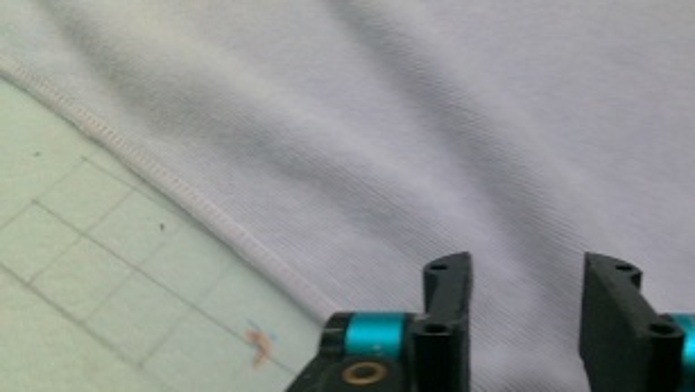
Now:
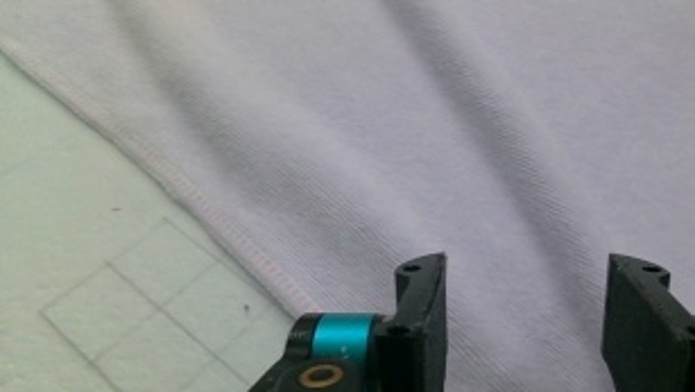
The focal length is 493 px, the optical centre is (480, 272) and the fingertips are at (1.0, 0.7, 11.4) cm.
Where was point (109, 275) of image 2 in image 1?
[36, 211]
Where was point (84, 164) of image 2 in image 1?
[3, 116]
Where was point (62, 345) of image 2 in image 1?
[2, 273]
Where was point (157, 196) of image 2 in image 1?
[73, 136]
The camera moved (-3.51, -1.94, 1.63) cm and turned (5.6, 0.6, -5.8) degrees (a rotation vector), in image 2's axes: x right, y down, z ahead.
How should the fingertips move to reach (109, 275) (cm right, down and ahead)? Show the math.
Match in image 1: (36, 211)
Lens distortion: small
Corrected for the turn = (36, 211) rotated by (-5.6, -0.6, 5.8) degrees = (38, 214)
Shift in x = 38 - 109 = -71 px
Pixels from centre = 38 - 480 = -442 px
Depth = (focal length * move right - pixels from centre * move ahead) / shift = (493 * (-3.51) - (-442) * 1.63) / (-71) = (-1730.43 - (-720.46)) / (-71) = -1009.97 / (-71) = 14.2 cm
Right of the camera = (x - centre x) * depth / focal length = (109 - 480) * 14.2 / 493 = -10.7 cm
Down from the camera = (y - centre y) * depth / focal length = (275 - 272) * 14.2 / 493 = 0.1 cm
From the fingertips = (right, down, depth) - fingertips = (-10.7, 0.1, 14.2) - (1.0, 0.7, 11.4) = (-11.7, -0.6, 2.8) cm
Between the fingers? no
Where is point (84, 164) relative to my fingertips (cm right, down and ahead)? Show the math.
Match in image 1: (3, 116)
Lens distortion: small
Corrected for the turn = (3, 116) rotated by (-5.6, -0.6, 5.8) degrees = (23, 120)
Shift in x = 23 - 84 = -61 px
Pixels from centre = 23 - 480 = -457 px
Depth = (focal length * move right - pixels from centre * move ahead) / shift = (493 * (-3.51) - (-457) * 1.63) / (-61) = (-1730.43 - (-744.91)) / (-61) = -985.52 / (-61) = 16.2 cm
Right of the camera ~ -13.2 cm
Down from the camera ~ -3.6 cm
From the fingertips = (right, down, depth) - fingertips = (-13.2, -3.6, 16.2) - (1.0, 0.7, 11.4) = (-14.2, -4.3, 4.8) cm
Between the fingers? no
